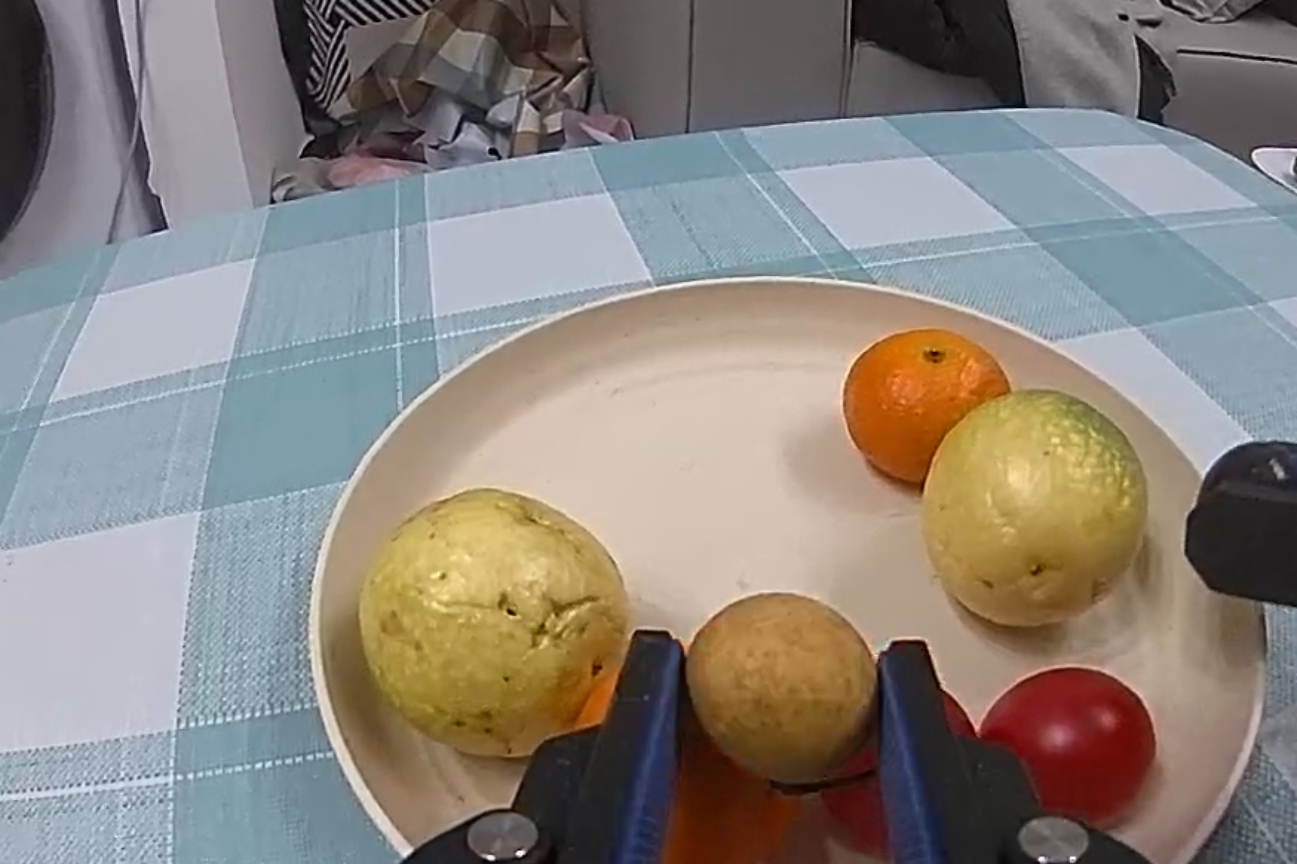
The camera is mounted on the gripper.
<question>Relative to the cream plate @ column 674, row 417, how far left/right, up/down and forward/back is the small brown round fruit @ column 782, row 679, using the camera's directions? Measure in cm. Positive means left and up and forward.</question>
<answer>-2.8, -3.3, -13.0</answer>
<question>With fingers that open to 3.9 cm, is the small brown round fruit @ column 782, row 679 narrow enough for the gripper to close around it? Yes or no?</question>
<answer>yes</answer>
